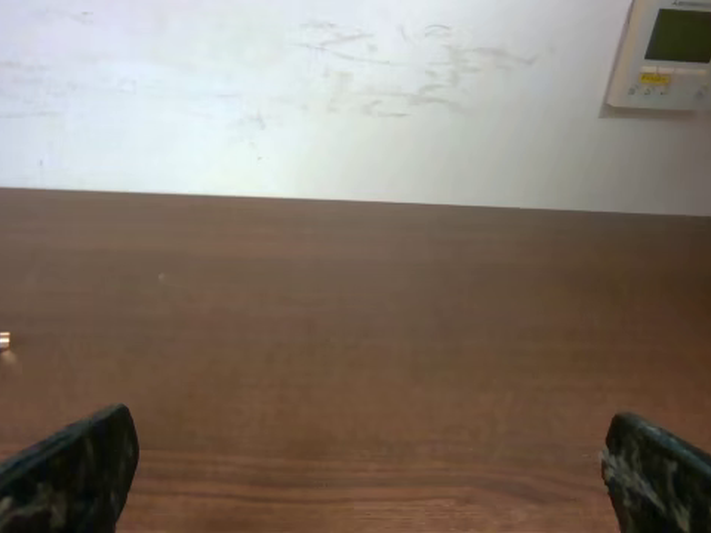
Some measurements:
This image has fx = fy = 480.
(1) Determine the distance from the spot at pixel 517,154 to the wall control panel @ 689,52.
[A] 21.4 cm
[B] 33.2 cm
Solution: [A] 21.4 cm
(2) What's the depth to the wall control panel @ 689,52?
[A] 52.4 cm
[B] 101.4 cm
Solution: [A] 52.4 cm
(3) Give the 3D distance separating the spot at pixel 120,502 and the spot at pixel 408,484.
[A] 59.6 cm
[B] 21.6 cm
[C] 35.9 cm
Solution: [B] 21.6 cm
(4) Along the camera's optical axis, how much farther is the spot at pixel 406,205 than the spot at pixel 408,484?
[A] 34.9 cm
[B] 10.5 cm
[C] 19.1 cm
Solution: [A] 34.9 cm
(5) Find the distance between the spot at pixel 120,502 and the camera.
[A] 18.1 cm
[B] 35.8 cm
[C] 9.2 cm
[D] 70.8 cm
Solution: [C] 9.2 cm
